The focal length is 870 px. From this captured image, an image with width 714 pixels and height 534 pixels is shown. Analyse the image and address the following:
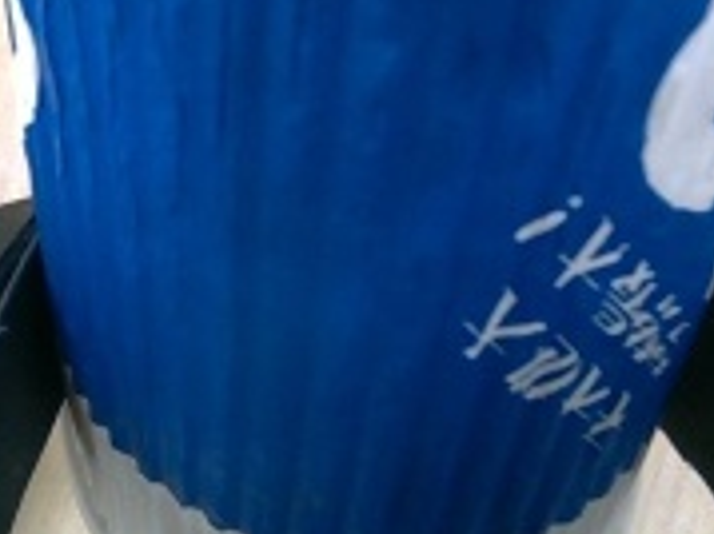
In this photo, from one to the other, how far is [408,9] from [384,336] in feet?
0.07

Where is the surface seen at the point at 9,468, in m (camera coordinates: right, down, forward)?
(-0.031, 0.018, 0.077)

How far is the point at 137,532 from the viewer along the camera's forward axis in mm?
77

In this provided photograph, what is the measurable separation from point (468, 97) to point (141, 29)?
1.9 centimetres

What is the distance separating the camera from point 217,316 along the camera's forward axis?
0.186 ft

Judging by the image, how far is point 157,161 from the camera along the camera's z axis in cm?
5.2

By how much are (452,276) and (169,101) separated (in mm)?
20

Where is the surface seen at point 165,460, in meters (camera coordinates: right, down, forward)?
(-0.015, 0.015, 0.067)

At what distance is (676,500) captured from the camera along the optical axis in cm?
21.2

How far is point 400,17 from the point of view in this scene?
44mm

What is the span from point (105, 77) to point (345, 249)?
0.70 inches

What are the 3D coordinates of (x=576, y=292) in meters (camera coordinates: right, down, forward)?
(0.014, 0.002, 0.058)

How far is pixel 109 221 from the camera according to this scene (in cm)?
5.8

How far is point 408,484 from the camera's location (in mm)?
64

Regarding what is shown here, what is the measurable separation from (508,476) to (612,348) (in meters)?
0.01

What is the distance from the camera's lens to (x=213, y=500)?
0.07 meters

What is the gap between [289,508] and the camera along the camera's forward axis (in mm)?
65
